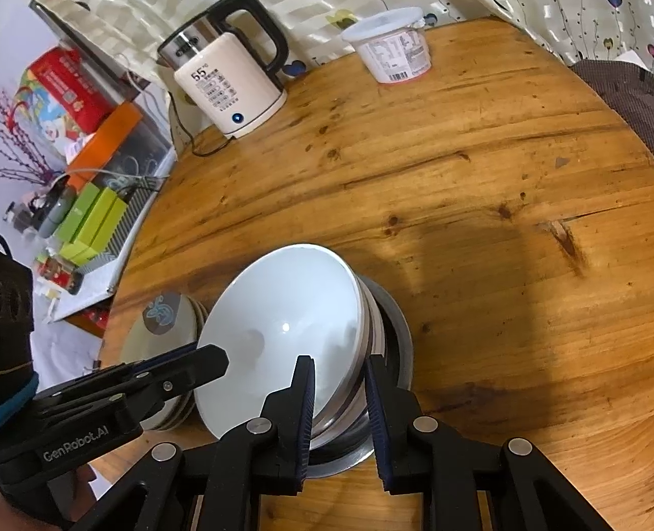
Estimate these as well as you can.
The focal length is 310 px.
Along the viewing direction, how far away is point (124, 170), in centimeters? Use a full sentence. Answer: Looking through the camera, point (124, 170) is about 67.1 centimeters away.
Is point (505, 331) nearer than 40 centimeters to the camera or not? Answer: Yes
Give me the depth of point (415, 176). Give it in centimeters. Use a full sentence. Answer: Measured from the camera, point (415, 176) is 26.4 centimeters away.
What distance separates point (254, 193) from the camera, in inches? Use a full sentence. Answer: Seen from the camera, point (254, 193) lies at a depth of 15.1 inches.
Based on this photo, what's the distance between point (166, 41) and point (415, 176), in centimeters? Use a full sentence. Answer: Point (166, 41) and point (415, 176) are 46.3 centimeters apart.
